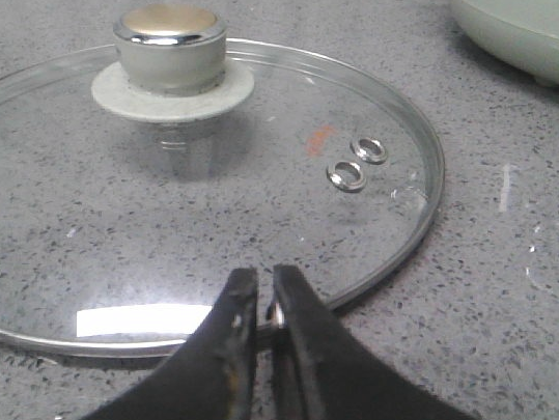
which one closer to camera, the surface at <202, 150> or the surface at <412, 299>?
surface at <412, 299>
which one closer to camera, the surface at <518, 324> or the surface at <339, 32>?
surface at <518, 324>
which one closer to camera, the surface at <168, 151> or the surface at <367, 283>?
surface at <367, 283>
How far away does the surface at <58, 307> sit from the point where this was shot? (Unit: meters)
0.169
